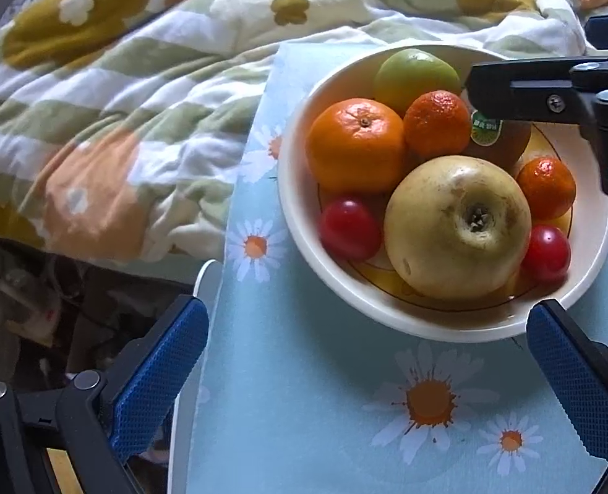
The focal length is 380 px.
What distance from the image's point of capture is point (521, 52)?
413mm

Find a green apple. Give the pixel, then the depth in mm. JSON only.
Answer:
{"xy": [415, 75], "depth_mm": 196}

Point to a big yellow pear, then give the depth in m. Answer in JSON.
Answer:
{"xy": [458, 226], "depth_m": 0.146}

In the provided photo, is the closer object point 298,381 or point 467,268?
point 467,268

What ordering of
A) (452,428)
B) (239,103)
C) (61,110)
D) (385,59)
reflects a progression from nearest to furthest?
(452,428) < (385,59) < (239,103) < (61,110)

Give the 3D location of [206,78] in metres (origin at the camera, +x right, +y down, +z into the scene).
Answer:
(-0.166, -0.264, 0.563)

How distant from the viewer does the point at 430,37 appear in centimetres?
50.6

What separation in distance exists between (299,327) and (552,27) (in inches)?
21.55

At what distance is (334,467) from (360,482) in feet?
0.05

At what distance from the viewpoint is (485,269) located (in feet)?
0.49

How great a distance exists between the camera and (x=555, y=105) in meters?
0.07

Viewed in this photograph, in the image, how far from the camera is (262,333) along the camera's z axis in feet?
0.68

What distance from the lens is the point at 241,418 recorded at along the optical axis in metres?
0.19

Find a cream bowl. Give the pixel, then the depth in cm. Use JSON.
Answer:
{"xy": [594, 245], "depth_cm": 16.3}

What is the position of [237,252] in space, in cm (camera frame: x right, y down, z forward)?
(-3.9, 0.4, 22.4)

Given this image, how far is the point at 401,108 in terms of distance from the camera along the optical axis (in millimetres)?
206

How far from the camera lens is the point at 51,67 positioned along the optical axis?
1.821 ft

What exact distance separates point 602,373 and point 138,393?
106 millimetres

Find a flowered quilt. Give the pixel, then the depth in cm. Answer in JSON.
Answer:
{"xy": [174, 72], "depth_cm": 56.4}

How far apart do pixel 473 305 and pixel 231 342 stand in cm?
13.1

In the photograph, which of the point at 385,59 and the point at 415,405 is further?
the point at 385,59
